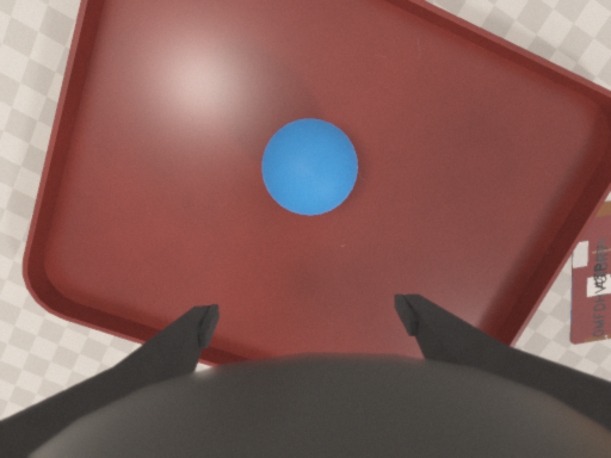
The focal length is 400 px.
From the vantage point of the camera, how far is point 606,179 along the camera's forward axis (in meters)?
0.197

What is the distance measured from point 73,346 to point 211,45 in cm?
18.2

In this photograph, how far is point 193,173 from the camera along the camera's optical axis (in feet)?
0.656

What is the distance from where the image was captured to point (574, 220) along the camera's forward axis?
0.207 meters

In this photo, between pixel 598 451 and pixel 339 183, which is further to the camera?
pixel 339 183

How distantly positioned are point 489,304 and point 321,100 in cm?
14.7

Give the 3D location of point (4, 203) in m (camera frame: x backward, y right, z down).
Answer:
(-0.204, -0.154, -0.013)

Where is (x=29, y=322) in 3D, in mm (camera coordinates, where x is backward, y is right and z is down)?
(-224, -155, 52)

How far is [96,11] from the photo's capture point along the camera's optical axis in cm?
17.4

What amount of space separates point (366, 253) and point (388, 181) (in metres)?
0.040

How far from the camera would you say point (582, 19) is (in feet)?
0.617

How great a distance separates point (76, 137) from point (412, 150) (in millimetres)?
164

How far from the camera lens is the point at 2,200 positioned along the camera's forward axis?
0.669ft

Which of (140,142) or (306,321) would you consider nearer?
(140,142)

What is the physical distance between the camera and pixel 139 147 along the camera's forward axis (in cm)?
19.5

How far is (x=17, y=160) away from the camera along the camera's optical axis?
19.8cm

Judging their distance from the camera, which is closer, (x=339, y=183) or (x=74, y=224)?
(x=339, y=183)
